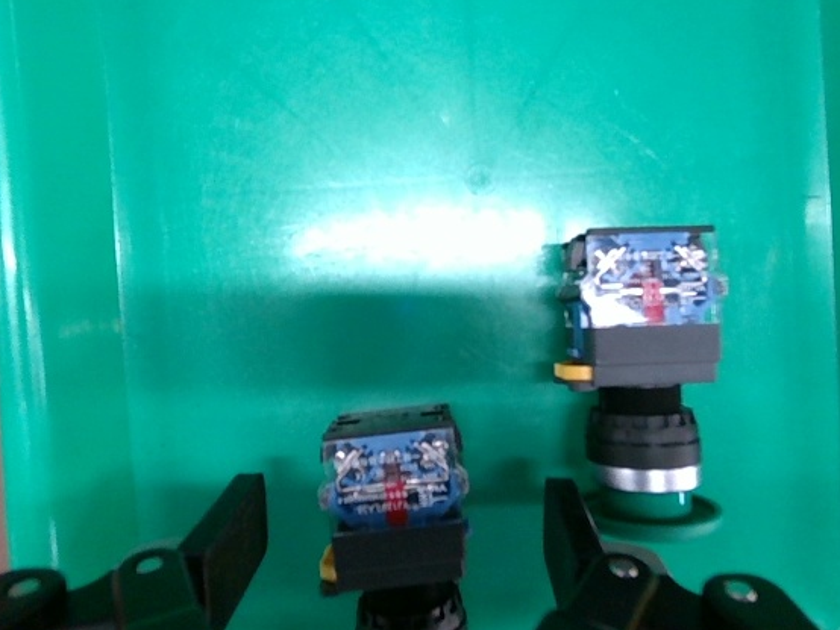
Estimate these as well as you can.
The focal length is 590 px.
- How far should you strafe to line up with the green tray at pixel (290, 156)?
- Best guess: 35mm left.
- How far in front of the end effector tip, along its axis, is the green tray?
- Close to 17mm.
